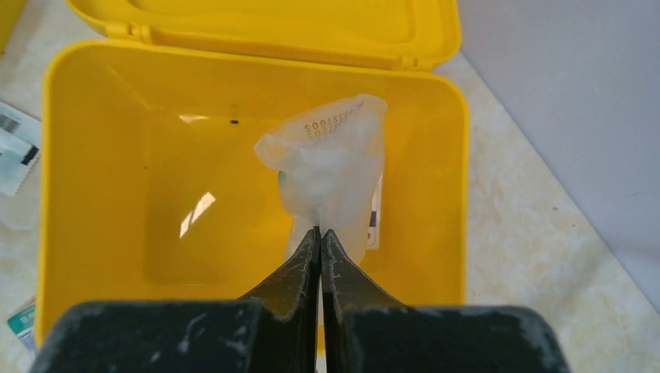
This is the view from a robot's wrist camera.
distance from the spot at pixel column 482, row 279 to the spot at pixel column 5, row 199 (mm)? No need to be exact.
Roughly 419mm.
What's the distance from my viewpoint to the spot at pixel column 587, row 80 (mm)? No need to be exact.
Roughly 261mm.
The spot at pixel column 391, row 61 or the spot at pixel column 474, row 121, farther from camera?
The spot at pixel column 474, row 121.
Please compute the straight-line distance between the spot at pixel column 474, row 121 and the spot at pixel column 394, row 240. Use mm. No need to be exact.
Roughly 155mm.
